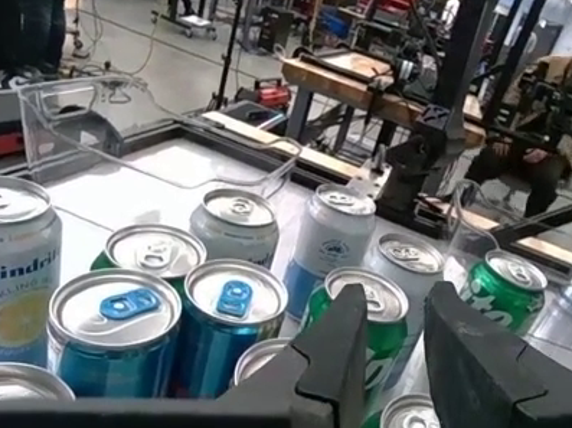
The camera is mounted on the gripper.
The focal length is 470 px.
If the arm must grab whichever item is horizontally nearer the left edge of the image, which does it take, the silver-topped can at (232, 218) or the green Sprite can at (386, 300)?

the silver-topped can

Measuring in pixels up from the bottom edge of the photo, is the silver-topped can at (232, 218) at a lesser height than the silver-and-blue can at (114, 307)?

no

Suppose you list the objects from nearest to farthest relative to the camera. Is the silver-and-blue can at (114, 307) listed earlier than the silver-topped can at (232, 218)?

yes

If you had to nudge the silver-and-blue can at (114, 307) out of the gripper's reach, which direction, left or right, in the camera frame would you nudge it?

left

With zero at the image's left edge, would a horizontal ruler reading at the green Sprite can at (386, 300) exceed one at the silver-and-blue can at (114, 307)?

yes

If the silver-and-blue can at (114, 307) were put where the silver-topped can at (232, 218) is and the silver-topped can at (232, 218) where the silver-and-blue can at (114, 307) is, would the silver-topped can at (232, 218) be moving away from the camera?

no

